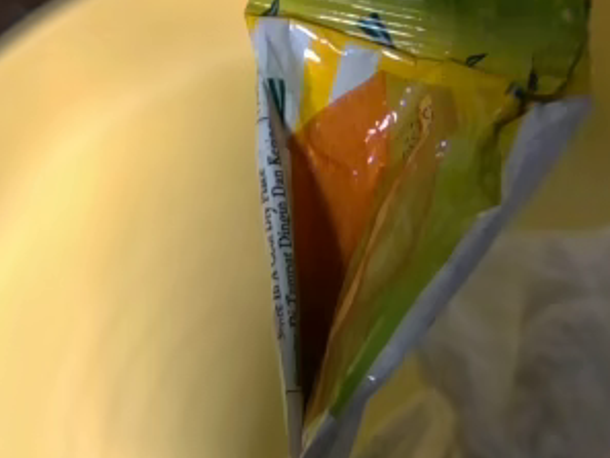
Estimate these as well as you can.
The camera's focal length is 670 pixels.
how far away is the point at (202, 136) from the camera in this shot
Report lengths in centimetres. The camera is 12.2cm from the point at (202, 136).
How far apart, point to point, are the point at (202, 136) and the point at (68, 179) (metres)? ~0.026m
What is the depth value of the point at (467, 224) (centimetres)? Around 9.9cm.
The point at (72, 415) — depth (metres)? Approximately 0.118m.
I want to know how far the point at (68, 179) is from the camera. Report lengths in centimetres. 12.2cm from the camera.
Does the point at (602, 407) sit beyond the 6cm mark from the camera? yes
